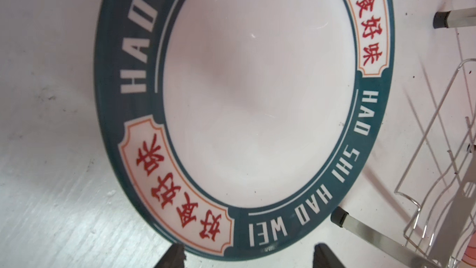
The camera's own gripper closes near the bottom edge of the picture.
### How far forward along the tool axis does the green-lettered plate at <259, 92> sit relative to the gripper's fingertips?
3.0 in.

### aligned with the green-lettered plate at <259, 92> within 1 in? Answer yes or no.
No.

